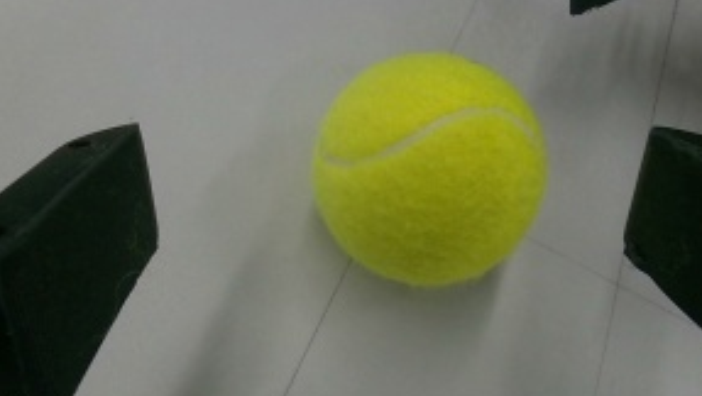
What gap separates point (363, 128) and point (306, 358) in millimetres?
72

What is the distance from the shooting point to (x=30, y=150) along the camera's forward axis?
16.5 cm

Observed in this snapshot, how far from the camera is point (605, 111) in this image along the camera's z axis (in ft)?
0.750

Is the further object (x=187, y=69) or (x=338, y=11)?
(x=338, y=11)

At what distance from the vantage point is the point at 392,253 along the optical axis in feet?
0.443

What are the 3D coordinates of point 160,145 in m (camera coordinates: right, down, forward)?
(-0.063, -0.017, 0.176)

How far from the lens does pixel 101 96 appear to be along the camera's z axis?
7.01 inches

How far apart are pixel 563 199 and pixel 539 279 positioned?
0.121 feet

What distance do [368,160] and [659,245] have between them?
6.6cm

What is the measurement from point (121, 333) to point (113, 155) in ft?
0.281

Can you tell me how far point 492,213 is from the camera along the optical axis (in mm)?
129

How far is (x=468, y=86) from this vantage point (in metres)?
0.130

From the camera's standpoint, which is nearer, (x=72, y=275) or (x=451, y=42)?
(x=72, y=275)

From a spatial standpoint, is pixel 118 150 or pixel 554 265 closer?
pixel 118 150

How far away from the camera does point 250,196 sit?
0.175 m

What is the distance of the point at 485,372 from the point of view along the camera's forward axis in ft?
0.555

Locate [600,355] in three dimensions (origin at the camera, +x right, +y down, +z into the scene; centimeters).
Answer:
(8.6, 5.4, 18.1)

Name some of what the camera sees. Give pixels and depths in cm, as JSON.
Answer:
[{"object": "ball", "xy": [431, 167], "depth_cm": 12.5}]
